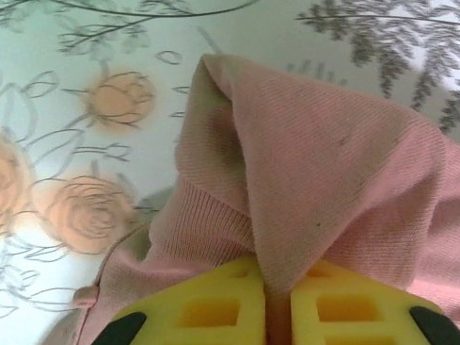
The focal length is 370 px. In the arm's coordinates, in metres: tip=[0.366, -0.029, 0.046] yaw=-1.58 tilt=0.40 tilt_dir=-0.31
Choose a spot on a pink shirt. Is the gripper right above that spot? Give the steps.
Pink shirt: at (342, 164)
Going straight down, the gripper lands at: (277, 269)
Offset right in the image ≈ 0.016 m
Offset up in the image ≈ 0.027 m
Image right, in the arm's axes = (cos(yaw), sin(yaw)) = (cos(-1.58), sin(-1.58)) = (-0.009, -1.000)
Image up, in the arm's axes = (-sin(yaw), cos(yaw)) = (1.000, -0.009)
Move = offset right × image right + offset up × image up = 0.016 × (-0.009, -1.000) + 0.027 × (1.000, -0.009) = (0.027, -0.016) m
Goal = tip + move = (0.366, -0.029) + (0.027, -0.016) = (0.393, -0.045) m
Distance to move = √(0.027² + (-0.016)²) = 0.031 m
Lined up (within 0.02 m)? 0.031 ≥ 0.02, so no
